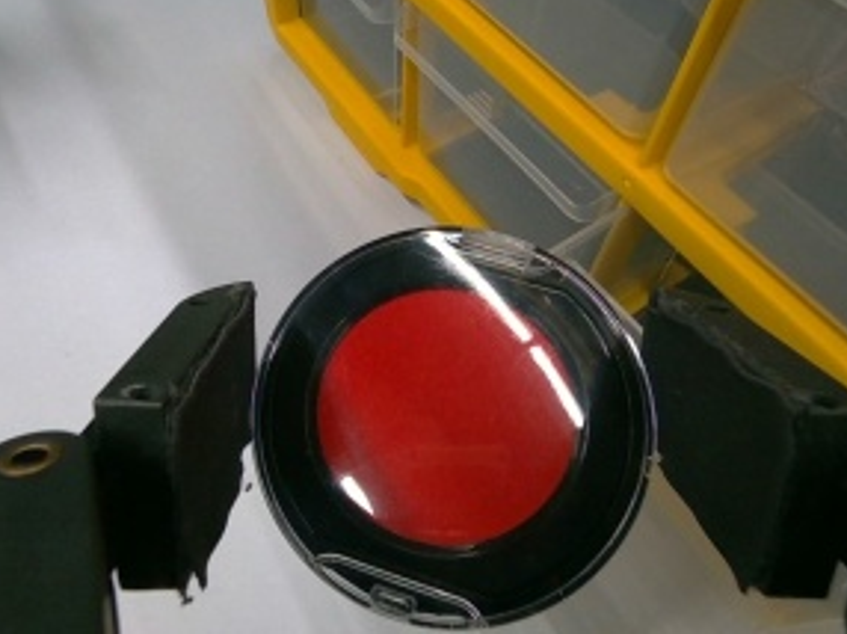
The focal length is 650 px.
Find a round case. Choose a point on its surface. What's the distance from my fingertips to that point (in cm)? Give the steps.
Where the fingertips would meet: pixel (434, 315), depth ~ 11.2 cm
Round case: pixel (457, 413), depth ~ 8.2 cm
Ahead = object depth - fingertip depth = 8.2 - 11.2 = -3.0 cm
Right of the fingertips ~ 0.1 cm
Down from the fingertips ~ 1.1 cm
Distance = sqrt(ahead**2 + right**2 + down**2) = sqrt((-3.0)**2 + 0.1**2 + 1.1**2) = 3.2 cm
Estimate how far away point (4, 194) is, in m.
0.340
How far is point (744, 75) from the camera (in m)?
0.145
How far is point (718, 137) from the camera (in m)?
0.158
